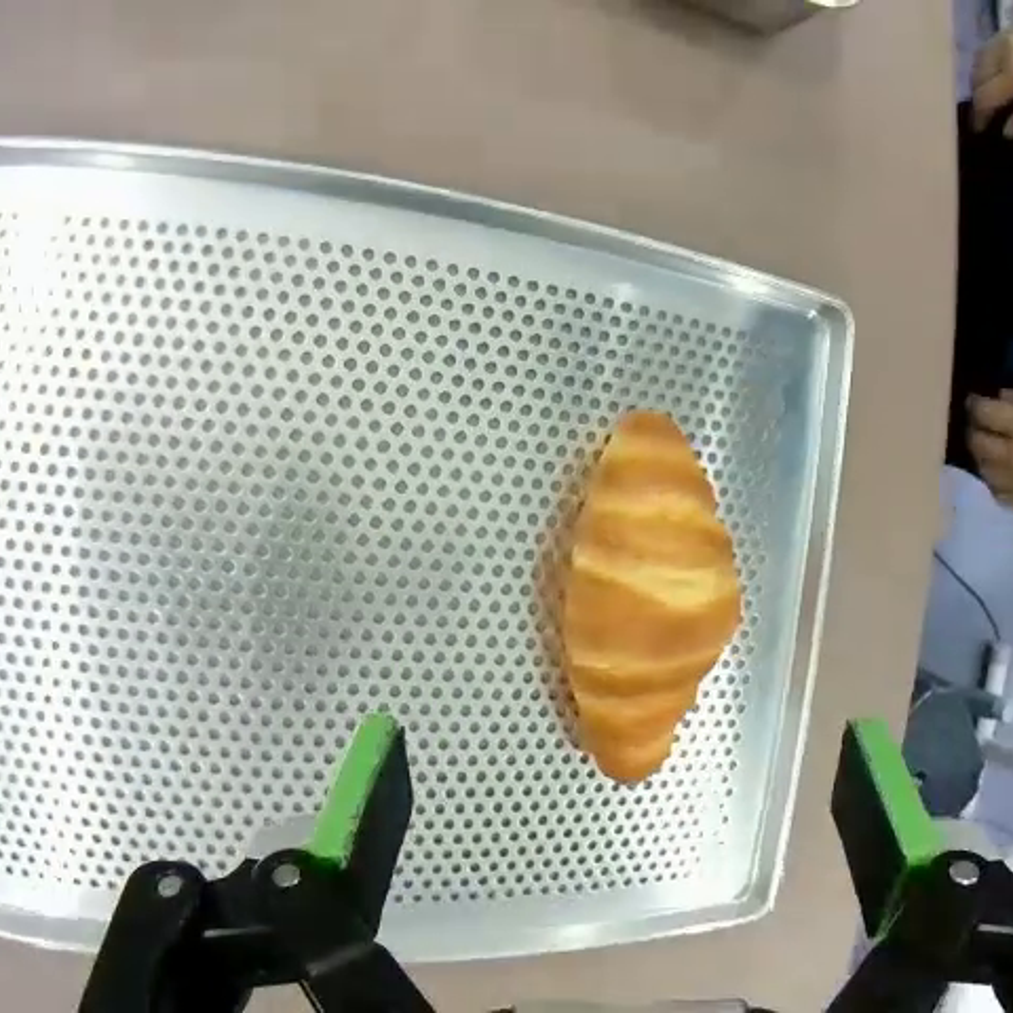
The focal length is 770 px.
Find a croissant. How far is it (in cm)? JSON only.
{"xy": [653, 596], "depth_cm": 26.6}
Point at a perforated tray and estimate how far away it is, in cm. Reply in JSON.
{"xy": [195, 423], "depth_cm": 24.2}
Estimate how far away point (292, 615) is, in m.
0.262
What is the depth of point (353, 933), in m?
0.080
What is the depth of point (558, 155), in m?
0.291
